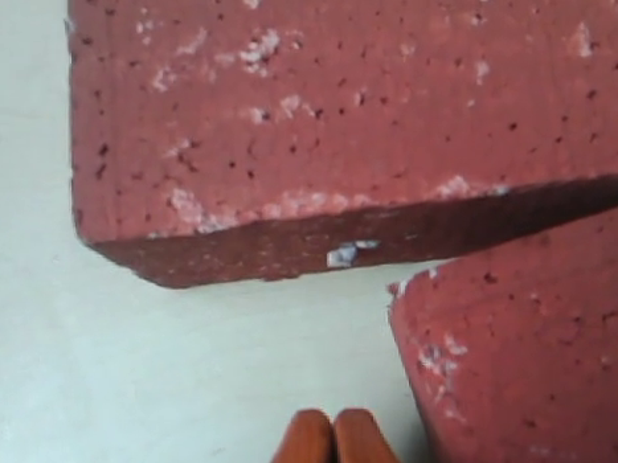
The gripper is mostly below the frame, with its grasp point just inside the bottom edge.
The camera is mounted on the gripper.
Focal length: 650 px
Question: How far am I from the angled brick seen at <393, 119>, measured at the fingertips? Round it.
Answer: 7 cm

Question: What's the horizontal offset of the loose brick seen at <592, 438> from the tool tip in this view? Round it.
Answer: right: 4 cm

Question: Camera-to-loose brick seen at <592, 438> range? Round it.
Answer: 11 cm

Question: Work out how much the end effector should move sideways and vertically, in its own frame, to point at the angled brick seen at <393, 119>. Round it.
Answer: right: 1 cm; up: 6 cm

